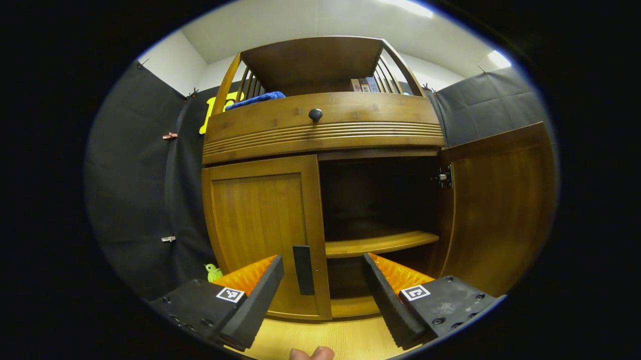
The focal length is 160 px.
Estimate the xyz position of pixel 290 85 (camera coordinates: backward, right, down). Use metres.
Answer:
(-0.723, -0.160, -0.611)

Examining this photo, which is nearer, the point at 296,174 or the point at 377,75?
the point at 296,174

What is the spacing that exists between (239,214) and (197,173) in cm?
70.8

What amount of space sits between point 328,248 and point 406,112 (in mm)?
393

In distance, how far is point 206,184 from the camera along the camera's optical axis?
0.32 m

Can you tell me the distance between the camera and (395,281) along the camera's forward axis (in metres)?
0.08

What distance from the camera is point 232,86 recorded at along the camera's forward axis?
806 millimetres

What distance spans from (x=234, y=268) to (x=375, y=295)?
1.260 ft

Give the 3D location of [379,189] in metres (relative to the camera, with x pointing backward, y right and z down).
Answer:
(-0.659, 0.261, 0.033)

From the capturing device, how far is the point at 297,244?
1.013ft

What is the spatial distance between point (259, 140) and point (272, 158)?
0.05m

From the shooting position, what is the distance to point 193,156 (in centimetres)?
74.3

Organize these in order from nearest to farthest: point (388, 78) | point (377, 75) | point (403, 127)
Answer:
1. point (403, 127)
2. point (388, 78)
3. point (377, 75)

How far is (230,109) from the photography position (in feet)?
1.24

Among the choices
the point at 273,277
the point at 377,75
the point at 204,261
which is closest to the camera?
the point at 273,277

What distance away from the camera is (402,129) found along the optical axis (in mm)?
288

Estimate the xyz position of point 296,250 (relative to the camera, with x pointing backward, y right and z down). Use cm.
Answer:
(-26.9, -4.2, 14.1)

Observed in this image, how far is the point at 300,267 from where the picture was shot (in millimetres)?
267

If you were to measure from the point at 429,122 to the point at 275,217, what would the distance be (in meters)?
0.42

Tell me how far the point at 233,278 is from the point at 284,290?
0.32 meters

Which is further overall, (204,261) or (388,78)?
(204,261)

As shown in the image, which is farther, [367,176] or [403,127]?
[367,176]

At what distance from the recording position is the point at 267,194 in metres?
0.31
